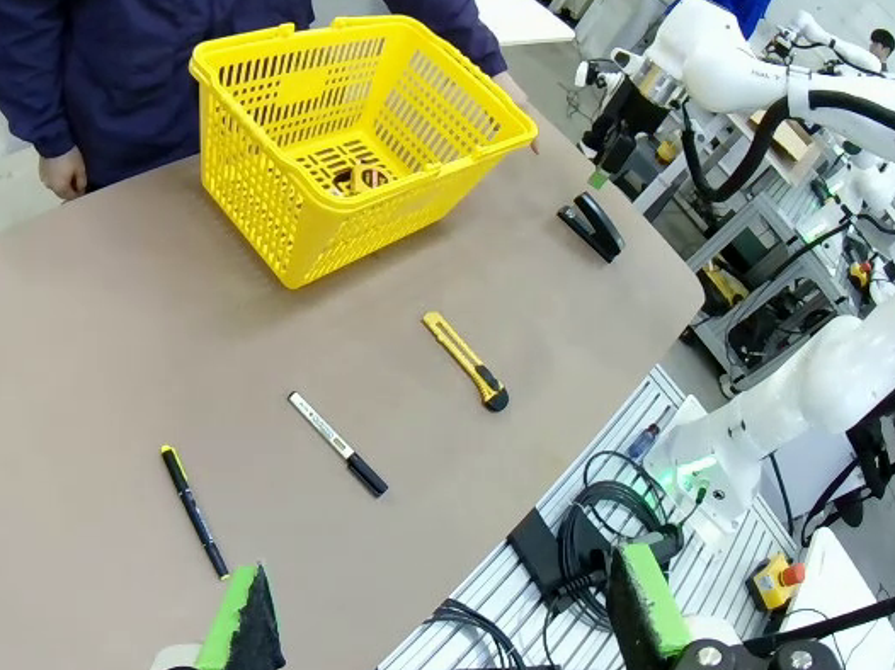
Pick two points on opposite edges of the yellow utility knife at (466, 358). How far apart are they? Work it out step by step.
Actual size: about 14.5 cm
Opposite edges: (432, 311), (503, 409)
Apparent size = sqrt((503 - 432)^2 + (409 - 311)^2) = 121 px
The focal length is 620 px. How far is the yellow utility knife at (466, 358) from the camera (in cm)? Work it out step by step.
Distance = focal length * actual size / apparent size = 620 * 14.5 / 121 = 74.3 cm
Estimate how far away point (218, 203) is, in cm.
68.2
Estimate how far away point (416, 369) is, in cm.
70.3
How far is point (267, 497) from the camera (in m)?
0.565
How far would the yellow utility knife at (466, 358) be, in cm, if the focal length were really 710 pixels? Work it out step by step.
Distance = focal length * actual size / apparent size = 710 * 14.5 / 121 = 85.1 cm
